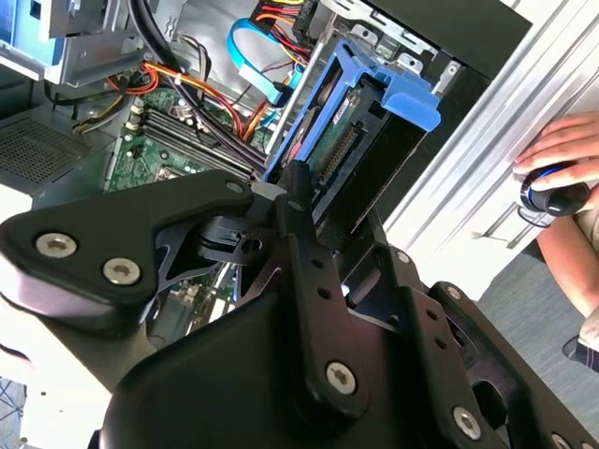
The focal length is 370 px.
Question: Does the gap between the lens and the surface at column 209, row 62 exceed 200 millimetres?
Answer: Yes

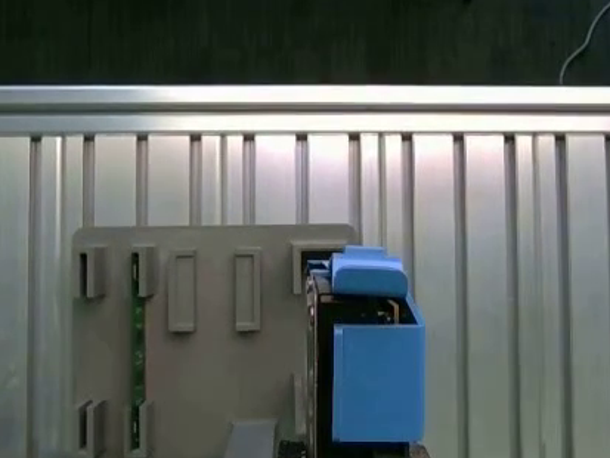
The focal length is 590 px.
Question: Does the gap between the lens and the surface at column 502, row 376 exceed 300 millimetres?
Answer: Yes

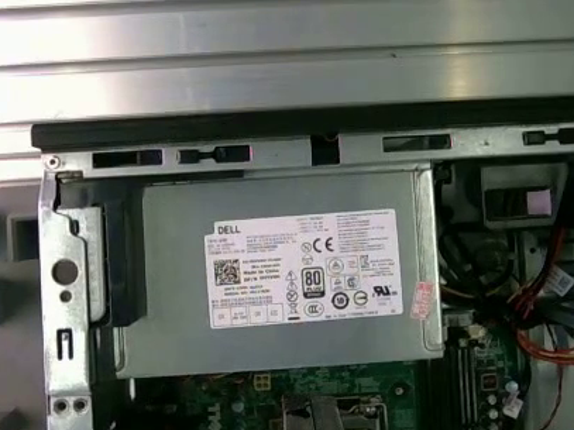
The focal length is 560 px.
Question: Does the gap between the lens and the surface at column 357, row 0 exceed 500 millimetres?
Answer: No

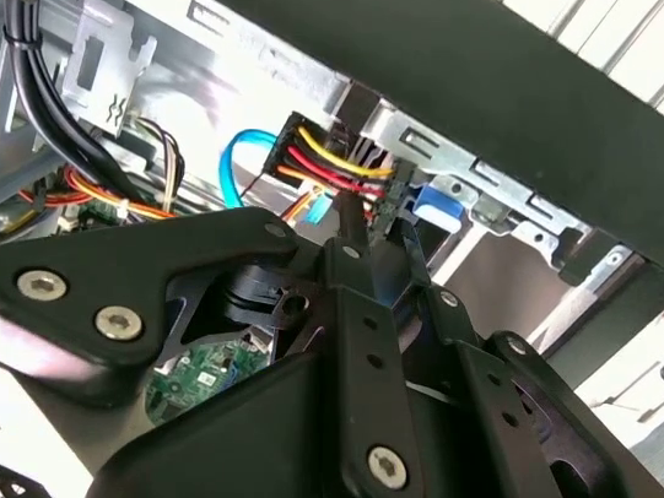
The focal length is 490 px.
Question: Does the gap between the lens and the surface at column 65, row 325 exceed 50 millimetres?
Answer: Yes

